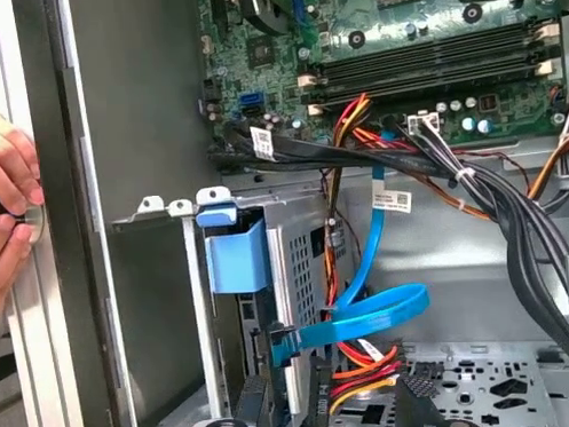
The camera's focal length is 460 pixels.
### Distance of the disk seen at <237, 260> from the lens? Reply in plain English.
The range from the camera to the disk seen at <237, 260> is 0.201m.

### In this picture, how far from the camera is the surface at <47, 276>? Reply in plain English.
The camera is separated from the surface at <47, 276> by 0.469m.

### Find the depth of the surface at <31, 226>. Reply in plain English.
The distance between the lens and the surface at <31, 226> is 0.448m.

